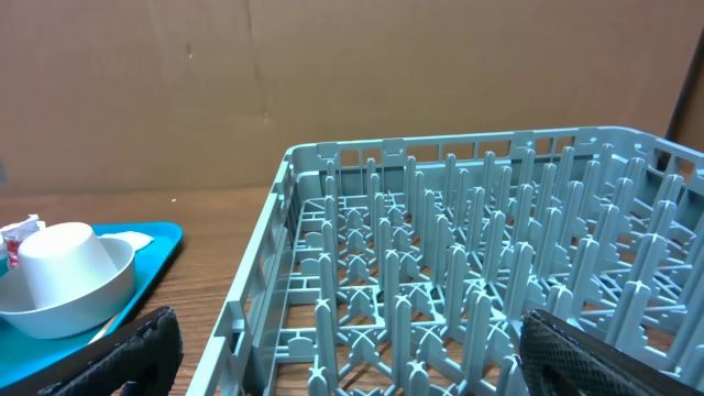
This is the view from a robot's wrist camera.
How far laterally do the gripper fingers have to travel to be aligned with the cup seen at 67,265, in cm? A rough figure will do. 26 centimetres to the left
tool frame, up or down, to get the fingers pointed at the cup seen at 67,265 down
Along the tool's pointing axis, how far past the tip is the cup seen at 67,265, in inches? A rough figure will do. 8 inches
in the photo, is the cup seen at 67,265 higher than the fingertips yes
